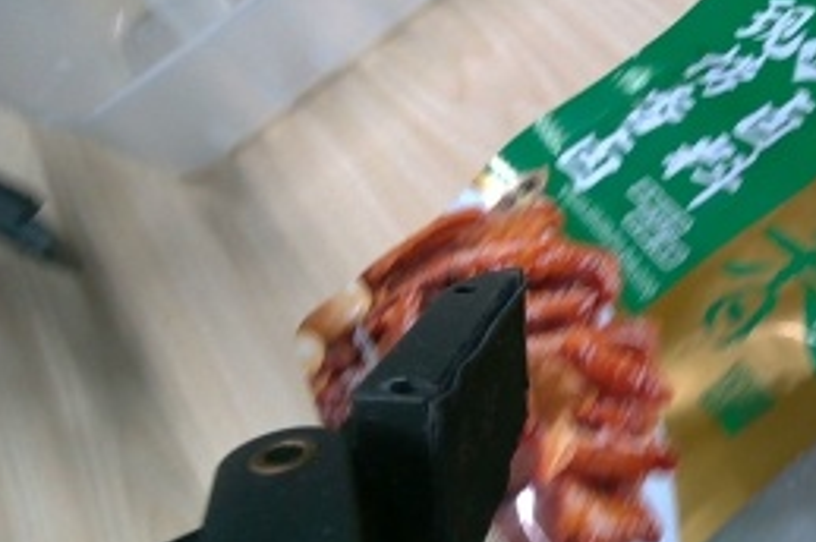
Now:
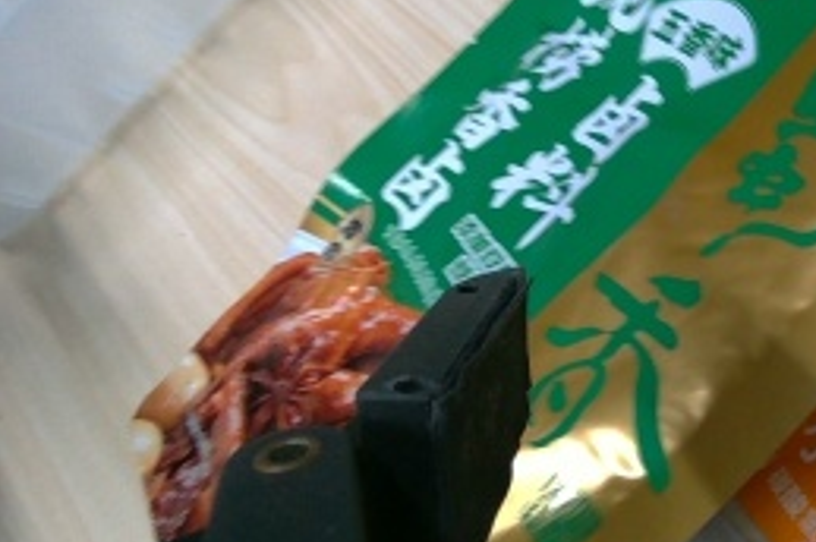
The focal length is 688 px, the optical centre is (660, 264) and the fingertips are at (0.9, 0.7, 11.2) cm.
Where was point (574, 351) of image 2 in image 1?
[747, 280]
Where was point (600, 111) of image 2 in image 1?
[758, 113]
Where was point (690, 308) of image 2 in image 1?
out of view
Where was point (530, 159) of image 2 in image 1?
[696, 144]
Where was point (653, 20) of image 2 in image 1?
[804, 50]
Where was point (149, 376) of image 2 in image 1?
[314, 296]
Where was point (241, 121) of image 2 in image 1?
[419, 97]
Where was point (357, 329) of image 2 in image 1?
[533, 263]
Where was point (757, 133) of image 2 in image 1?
out of view
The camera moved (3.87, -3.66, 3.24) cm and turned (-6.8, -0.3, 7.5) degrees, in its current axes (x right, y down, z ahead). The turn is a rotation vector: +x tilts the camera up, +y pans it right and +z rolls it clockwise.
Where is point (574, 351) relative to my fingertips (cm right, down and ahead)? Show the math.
Same point in image 1: (747, 280)
Lens distortion: small
Corrected for the turn = (747, 280) rotated by (6.8, 0.3, -7.5) degrees = (747, 187)
Parallax in x = 747 - 574 = 173 px
Pixels from centre = 747 - 660 = 87 px
Depth = (focal length * move right - pixels from centre * move ahead) / parallax = (688 * 3.87 - 87 * 3.24) / 173 = (2662.56 - 281.88) / 173 = 2380.68 / 173 = 13.8 cm
Right of the camera = (x - centre x) * depth / focal length = (574 - 660) * 13.8 / 688 = -1.7 cm
Down from the camera = (y - centre y) * depth / focal length = (351 - 264) * 13.8 / 688 = 1.7 cm
Offset = (right, down, depth) - fingertips = (-1.7, 1.7, 13.8) - (0.9, 0.7, 11.2) = (-2.6, 1.0, 2.6) cm
If I closed now, would that point be between the fingertips? no
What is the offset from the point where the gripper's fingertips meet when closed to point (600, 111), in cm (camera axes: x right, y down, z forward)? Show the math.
Same point in image 1: (758, 113)
Lens distortion: small
Corrected for the turn = (758, 113) rotated by (6.8, 0.3, -7.5) degrees = (738, 12)
Parallax in x = 738 - 600 = 138 px
Pixels from centre = 738 - 660 = 78 px
Depth = (focal length * move right - pixels from centre * move ahead) / parallax = (688 * 3.87 - 78 * 3.24) / 138 = (2662.56 - 252.72) / 138 = 2409.84 / 138 = 17.5 cm
Right of the camera = (x - centre x) * depth / focal length = (600 - 660) * 17.5 / 688 = -1.5 cm
Down from the camera = (y - centre y) * depth / focal length = (111 - 264) * 17.5 / 688 = -3.9 cm
Offset = (right, down, depth) - fingertips = (-1.5, -3.9, 17.5) - (0.9, 0.7, 11.2) = (-2.4, -4.6, 6.3) cm
If I closed now, would that point be between the fingertips? no
